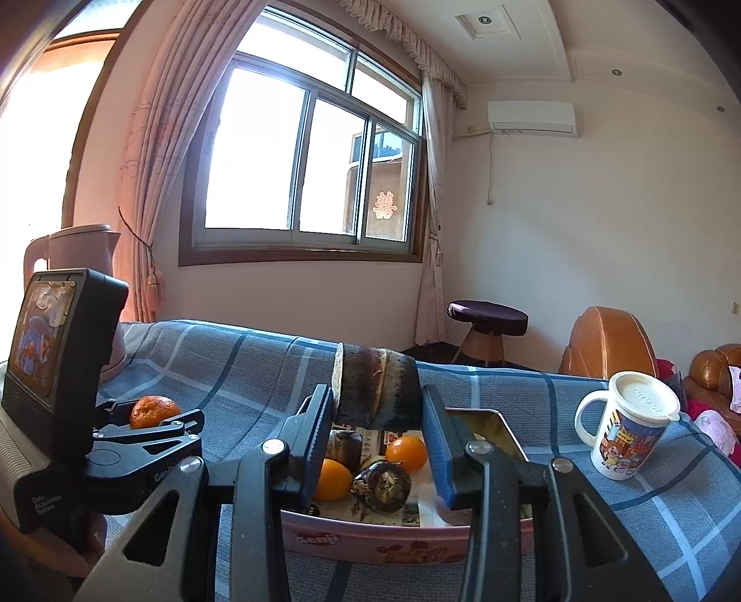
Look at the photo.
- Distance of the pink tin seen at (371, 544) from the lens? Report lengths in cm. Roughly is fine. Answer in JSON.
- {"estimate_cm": 13}
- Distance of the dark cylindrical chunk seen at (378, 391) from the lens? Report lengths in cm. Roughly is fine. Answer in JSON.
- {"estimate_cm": 11}
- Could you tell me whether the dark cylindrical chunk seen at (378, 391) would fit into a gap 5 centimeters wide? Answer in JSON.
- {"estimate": true}
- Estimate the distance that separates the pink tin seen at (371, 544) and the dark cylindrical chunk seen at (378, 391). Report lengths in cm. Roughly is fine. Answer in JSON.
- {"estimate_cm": 11}
